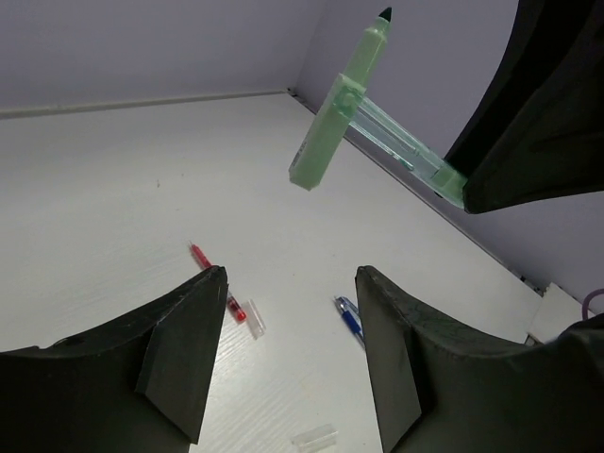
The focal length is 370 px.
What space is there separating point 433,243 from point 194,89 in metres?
0.545

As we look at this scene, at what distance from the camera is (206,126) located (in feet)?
2.144

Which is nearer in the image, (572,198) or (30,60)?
(30,60)

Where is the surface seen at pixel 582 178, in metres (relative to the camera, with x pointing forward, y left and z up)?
(0.152, -0.115, 0.022)

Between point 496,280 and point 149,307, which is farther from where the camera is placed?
point 496,280

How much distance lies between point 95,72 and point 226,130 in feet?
0.726

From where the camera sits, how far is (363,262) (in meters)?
0.549

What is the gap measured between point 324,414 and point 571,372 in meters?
0.374

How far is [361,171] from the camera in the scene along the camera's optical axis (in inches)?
29.34

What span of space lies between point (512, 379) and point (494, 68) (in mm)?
744

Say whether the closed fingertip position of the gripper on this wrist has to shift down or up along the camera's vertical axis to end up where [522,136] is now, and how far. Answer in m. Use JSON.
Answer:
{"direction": "up", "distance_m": 0.055}

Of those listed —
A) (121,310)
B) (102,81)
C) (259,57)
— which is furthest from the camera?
(259,57)

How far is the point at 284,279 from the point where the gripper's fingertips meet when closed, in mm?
326

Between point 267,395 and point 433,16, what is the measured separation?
27.74 inches

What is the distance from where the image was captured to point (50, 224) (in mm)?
405

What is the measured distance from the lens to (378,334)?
10.1 cm

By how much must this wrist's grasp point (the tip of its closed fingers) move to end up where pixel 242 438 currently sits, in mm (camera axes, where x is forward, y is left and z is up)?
(175, 50, -167)

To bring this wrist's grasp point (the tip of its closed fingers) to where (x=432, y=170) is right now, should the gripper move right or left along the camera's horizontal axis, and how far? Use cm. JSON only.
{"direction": "right", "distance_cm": 5.9}

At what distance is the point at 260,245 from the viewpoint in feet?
1.634

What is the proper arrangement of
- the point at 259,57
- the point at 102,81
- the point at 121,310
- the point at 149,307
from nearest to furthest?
the point at 149,307, the point at 121,310, the point at 102,81, the point at 259,57

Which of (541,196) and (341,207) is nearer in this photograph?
(541,196)

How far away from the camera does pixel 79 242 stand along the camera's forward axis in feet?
1.319

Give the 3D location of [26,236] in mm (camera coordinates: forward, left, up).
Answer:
(384, 292, -5)

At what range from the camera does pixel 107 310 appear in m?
0.361

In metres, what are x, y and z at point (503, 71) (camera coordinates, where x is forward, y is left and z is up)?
(0.171, -0.093, 0.075)

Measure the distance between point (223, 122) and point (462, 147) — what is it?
58.3 centimetres

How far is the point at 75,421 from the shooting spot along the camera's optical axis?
0.056 m
